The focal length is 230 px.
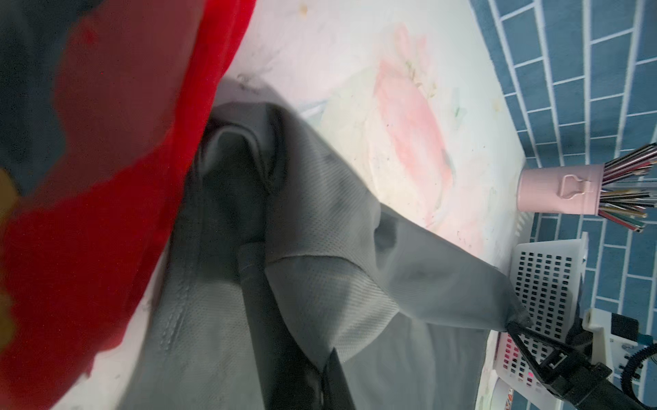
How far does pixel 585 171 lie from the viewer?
439mm

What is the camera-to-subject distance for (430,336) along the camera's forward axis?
0.964 ft

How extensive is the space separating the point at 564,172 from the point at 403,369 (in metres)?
0.51

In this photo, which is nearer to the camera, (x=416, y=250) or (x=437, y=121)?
(x=416, y=250)

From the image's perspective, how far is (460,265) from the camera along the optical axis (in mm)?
296

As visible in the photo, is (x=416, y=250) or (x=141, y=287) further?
(x=416, y=250)

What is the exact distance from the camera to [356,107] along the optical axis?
17.4 centimetres

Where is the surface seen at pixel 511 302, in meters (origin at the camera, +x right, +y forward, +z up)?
(0.326, 0.389, -0.125)

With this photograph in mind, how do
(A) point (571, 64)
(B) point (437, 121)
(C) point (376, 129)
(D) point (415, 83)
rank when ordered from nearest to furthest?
1. (C) point (376, 129)
2. (D) point (415, 83)
3. (B) point (437, 121)
4. (A) point (571, 64)

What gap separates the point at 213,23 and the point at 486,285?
416 mm

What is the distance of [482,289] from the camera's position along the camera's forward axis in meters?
0.34

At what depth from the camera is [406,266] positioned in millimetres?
229

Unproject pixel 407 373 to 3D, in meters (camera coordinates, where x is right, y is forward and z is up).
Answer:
(0.099, 0.258, -0.158)

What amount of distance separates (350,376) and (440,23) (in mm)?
337

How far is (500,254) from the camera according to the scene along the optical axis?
1.574ft

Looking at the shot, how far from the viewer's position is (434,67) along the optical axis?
0.24 metres

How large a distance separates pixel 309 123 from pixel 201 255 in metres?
0.10
